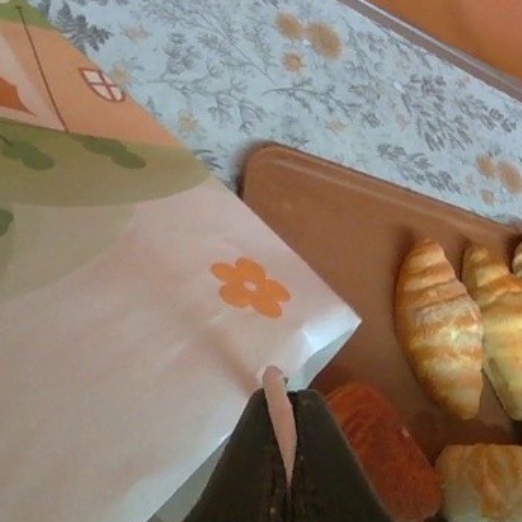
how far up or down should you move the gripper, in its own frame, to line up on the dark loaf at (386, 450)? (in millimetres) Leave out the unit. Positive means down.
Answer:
+234
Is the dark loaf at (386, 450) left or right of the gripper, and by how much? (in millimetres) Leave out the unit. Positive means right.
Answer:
+69
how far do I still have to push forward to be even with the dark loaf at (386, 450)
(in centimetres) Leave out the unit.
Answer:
20.3
